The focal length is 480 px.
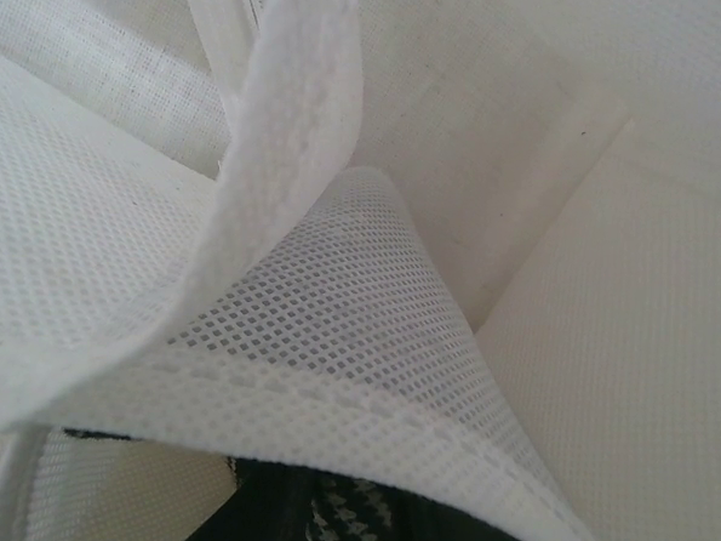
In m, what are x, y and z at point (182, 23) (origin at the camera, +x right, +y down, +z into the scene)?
(-0.045, -0.062, 0.117)

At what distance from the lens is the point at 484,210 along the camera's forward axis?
147 millimetres

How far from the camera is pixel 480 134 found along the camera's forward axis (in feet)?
0.451

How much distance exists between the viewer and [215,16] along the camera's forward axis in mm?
116

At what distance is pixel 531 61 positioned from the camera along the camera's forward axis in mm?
130

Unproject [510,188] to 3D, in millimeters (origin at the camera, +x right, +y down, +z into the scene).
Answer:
(46, -25, 145)

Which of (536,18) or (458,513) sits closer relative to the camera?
(458,513)

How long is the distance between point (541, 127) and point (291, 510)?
0.400ft

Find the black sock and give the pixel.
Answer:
[341, 510]

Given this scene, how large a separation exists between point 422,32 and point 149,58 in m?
0.071

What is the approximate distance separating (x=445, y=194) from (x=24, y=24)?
0.385ft

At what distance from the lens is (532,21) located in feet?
0.411

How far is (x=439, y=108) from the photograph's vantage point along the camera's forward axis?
133mm

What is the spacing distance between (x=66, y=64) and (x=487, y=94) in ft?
0.365

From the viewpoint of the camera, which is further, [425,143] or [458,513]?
[425,143]

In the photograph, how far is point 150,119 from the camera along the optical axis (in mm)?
126

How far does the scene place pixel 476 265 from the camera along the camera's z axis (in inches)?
6.05

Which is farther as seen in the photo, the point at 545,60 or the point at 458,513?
the point at 545,60
